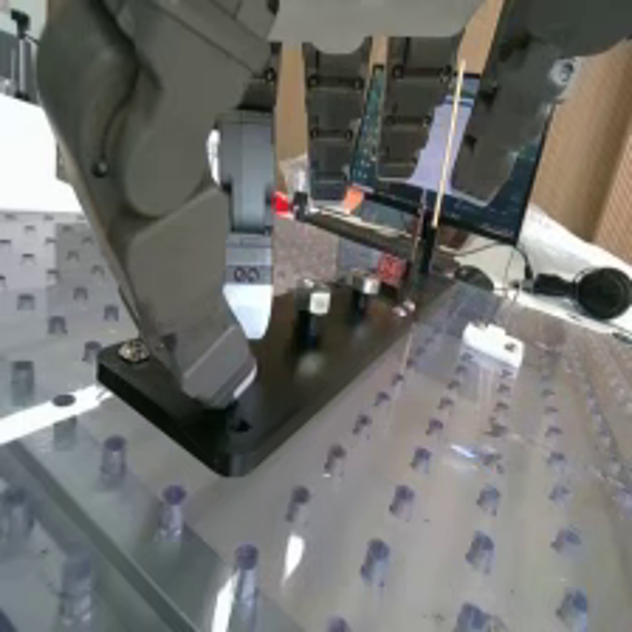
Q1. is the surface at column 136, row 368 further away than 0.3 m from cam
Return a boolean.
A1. False

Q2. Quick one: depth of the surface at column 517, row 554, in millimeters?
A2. Approximately 116 mm.

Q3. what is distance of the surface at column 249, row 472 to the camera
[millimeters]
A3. Approximately 116 mm.

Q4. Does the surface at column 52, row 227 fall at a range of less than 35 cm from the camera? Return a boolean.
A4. True

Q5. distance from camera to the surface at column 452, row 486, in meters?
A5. Approximately 0.14 m.

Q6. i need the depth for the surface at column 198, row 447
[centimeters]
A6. Approximately 11 cm.

